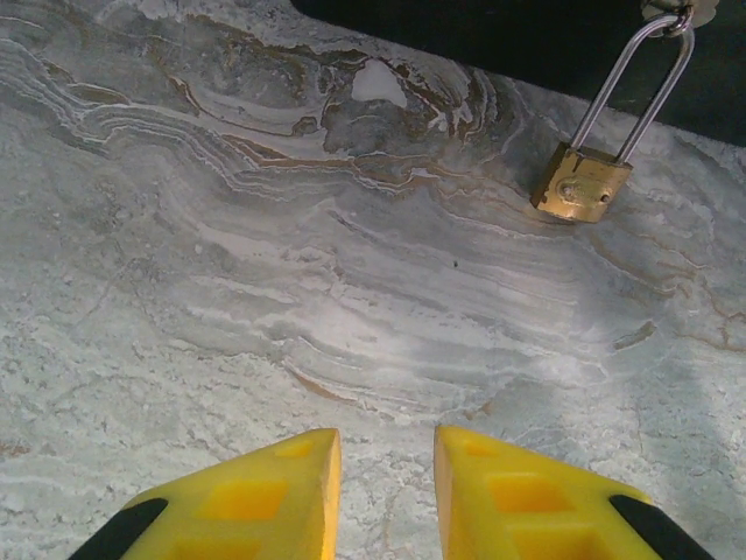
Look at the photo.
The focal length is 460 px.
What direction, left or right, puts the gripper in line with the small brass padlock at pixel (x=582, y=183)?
Right
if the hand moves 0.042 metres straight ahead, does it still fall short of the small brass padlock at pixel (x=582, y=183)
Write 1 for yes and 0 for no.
1
